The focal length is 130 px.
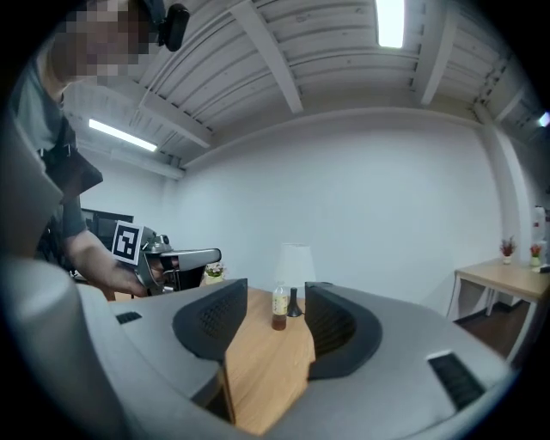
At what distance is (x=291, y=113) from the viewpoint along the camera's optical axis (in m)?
1.27

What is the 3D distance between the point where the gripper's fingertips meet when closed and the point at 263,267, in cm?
137.5

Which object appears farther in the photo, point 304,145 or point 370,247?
point 304,145

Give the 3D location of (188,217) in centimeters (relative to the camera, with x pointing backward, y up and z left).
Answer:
(-212.7, -0.9, 158.4)

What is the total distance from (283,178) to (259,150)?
0.54m

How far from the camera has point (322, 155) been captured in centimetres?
115.7

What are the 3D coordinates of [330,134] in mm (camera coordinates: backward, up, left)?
(-1116, 831, -554)

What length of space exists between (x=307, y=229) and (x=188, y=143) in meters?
2.69

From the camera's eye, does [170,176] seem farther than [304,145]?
Yes

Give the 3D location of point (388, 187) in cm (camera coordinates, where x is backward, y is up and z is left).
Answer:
(-88.2, 25.2, -96.6)

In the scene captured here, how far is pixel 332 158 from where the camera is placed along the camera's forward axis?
111.5 centimetres

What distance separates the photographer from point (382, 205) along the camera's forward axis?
909mm

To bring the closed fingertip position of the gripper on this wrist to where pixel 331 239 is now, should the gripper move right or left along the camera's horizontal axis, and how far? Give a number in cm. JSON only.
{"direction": "right", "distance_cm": 50.8}

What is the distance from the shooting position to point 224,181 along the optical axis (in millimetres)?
1758

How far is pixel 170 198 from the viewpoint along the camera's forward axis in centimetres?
247.7

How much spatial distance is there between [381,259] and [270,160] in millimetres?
1503

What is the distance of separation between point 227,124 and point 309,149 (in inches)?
56.72

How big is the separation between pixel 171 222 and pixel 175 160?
4.783ft

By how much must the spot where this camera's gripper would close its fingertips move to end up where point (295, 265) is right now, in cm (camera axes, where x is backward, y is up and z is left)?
(-38.2, -13.8, -8.6)

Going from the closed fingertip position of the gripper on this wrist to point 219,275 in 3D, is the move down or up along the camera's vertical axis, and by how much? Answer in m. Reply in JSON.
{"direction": "down", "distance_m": 0.341}

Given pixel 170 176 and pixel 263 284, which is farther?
pixel 170 176

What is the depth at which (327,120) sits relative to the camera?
44.09 inches

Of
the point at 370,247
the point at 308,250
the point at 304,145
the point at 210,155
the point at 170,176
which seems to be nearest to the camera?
the point at 308,250

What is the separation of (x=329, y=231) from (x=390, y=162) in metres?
0.84

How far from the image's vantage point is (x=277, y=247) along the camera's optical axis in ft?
4.37

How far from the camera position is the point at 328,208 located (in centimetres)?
112.6

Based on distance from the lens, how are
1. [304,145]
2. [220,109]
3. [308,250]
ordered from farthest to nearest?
[220,109] → [304,145] → [308,250]
